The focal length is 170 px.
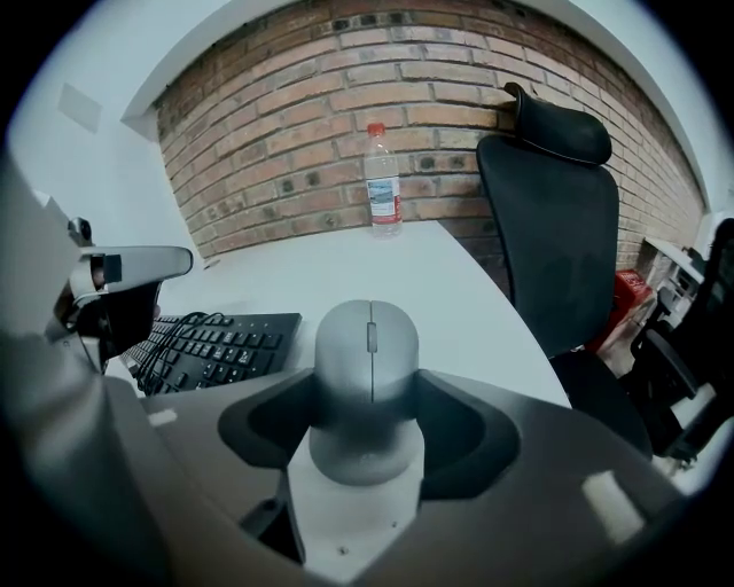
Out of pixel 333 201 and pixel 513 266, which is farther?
pixel 333 201

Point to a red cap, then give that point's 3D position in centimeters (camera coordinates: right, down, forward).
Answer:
(376, 130), at (1.7, -28.9, 24.7)

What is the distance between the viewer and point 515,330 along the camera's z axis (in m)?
0.139

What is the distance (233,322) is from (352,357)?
0.550ft

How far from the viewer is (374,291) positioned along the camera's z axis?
22.5 centimetres

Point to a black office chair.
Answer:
(552, 228)

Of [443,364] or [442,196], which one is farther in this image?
[442,196]

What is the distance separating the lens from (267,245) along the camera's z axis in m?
0.490

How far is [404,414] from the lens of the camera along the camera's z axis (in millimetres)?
79

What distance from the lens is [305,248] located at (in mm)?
403

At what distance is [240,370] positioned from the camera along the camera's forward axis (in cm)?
11.5

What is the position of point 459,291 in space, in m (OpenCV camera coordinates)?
(0.113, 0.002, 0.199)

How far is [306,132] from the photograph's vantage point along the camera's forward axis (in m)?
0.327

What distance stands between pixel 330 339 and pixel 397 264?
0.209m

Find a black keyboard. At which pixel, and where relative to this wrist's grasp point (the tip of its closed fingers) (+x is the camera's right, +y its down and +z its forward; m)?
(218, 341), offset (-0.150, 0.001, 0.039)

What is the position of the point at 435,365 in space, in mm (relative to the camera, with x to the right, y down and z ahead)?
(56, 63, 133)

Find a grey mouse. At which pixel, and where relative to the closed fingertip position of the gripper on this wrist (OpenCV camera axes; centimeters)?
[368,343], offset (0.8, -2.6, -2.3)

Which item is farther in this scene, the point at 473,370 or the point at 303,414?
the point at 473,370

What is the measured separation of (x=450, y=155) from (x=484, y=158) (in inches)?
5.57

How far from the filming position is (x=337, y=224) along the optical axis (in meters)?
0.469

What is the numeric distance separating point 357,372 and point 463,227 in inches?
20.00
